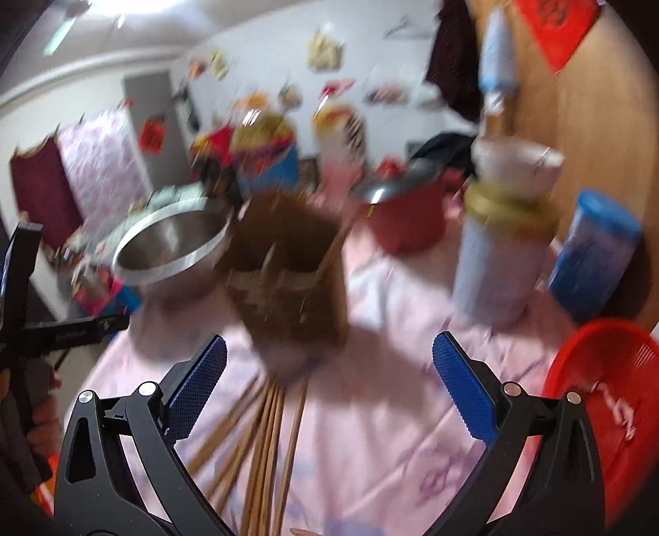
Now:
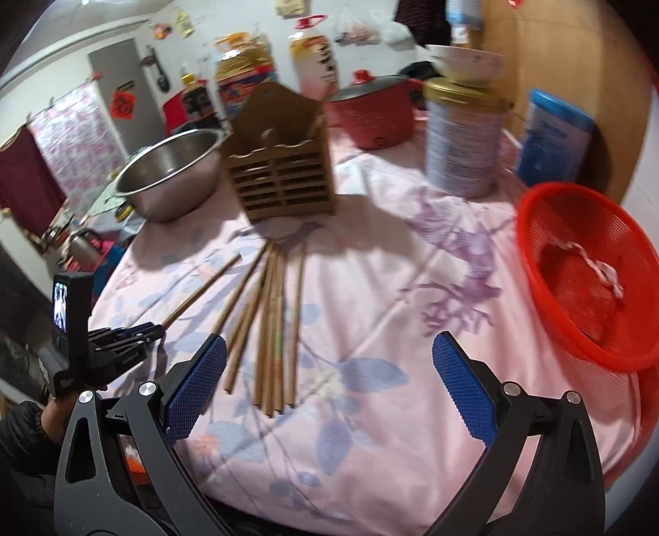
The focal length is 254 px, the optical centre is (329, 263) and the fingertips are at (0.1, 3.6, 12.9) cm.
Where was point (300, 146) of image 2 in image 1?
[305, 289]
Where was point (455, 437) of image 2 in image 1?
out of view
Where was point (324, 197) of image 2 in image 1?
[332, 330]
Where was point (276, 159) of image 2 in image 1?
[279, 297]
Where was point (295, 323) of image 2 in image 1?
[285, 474]
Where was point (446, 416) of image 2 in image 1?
out of view
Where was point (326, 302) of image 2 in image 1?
[319, 458]
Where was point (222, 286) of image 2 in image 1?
[215, 411]
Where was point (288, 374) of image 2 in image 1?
[274, 520]
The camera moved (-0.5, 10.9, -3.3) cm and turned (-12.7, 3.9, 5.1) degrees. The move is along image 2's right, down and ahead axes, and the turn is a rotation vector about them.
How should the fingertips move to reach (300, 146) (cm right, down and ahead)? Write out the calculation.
Match in image 1: (305, 289)
Lens distortion: too large to triangulate
Depth: about 29.0 cm
Right of the camera: about -3.7 cm
Down from the camera: about -14.4 cm
Offset = (right, down, depth) - fingertips = (-3.7, -14.4, 29.0) - (0.1, 3.6, 12.9) = (-3.8, -18.0, 16.1) cm
Between the fingers? no
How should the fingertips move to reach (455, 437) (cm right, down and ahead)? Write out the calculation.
Match in image 1: out of view, so can't triangulate
Depth: about 15.5 cm
Right of the camera: about 10.5 cm
Down from the camera: about 14.5 cm
Offset = (right, down, depth) - fingertips = (10.5, 14.5, 15.5) - (0.1, 3.6, 12.9) = (10.4, 10.9, 2.6) cm
Between the fingers? no
